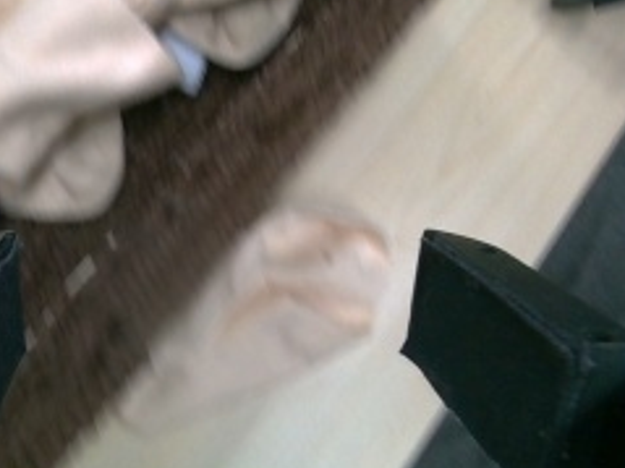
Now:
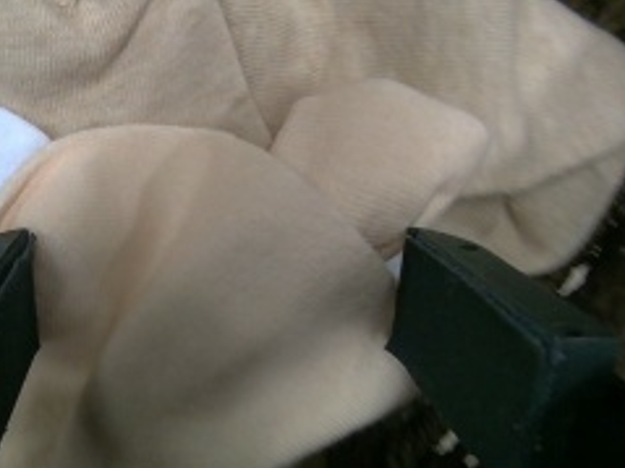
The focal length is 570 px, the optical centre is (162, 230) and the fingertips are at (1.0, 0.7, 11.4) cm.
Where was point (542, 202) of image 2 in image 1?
[236, 19]
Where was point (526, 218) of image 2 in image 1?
[229, 27]
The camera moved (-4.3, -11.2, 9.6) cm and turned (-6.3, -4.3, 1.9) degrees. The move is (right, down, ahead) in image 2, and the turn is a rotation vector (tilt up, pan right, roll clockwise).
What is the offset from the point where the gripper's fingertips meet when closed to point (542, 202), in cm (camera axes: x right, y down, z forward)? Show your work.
Same point in image 1: (236, 19)
Lens distortion: small
Corrected for the turn = (236, 19) rotated by (6.3, 4.3, -1.9) degrees = (276, -62)
Disparity in x = 276 - 542 = -266 px
Pixels from centre = 276 - 162 = 114 px
Depth = (focal length * move right - pixels from centre * move ahead) / disparity = (570 * (-4.3) - 114 * 9.6) / (-266) = (-2451 - 1094.4) / (-266) = -3545.4 / (-266) = 13.3 cm
Right of the camera = (x - centre x) * depth / focal length = (542 - 162) * 13.3 / 570 = 8.9 cm
Down from the camera = (y - centre y) * depth / focal length = (202 - 230) * 13.3 / 570 = -0.7 cm
Offset = (right, down, depth) - fingertips = (8.9, -0.7, 13.3) - (1.0, 0.7, 11.4) = (7.9, -1.4, 1.9) cm
Would the fingertips close on that exact spot? no
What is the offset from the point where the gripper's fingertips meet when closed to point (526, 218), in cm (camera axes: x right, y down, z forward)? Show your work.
Same point in image 1: (229, 27)
Lens distortion: small
Corrected for the turn = (229, 27) rotated by (6.3, 4.3, -1.9) degrees = (269, -53)
Disparity in y = -53 - 218 = -271 px
Pixels from centre = -53 - 230 = -283 px
Depth = (focal length * move down - pixels from centre * move ahead) / disparity = (570 * (-11.2) - (-283) * 9.6) / (-271) = (-6384 - (-2716.8)) / (-271) = -3667.2 / (-271) = 13.5 cm
Right of the camera = (x - centre x) * depth / focal length = (526 - 162) * 13.5 / 570 = 8.6 cm
Down from the camera = (y - centre y) * depth / focal length = (218 - 230) * 13.5 / 570 = -0.3 cm
Offset = (right, down, depth) - fingertips = (8.6, -0.3, 13.5) - (1.0, 0.7, 11.4) = (7.6, -1.0, 2.1) cm
Would the fingertips close on that exact spot? no
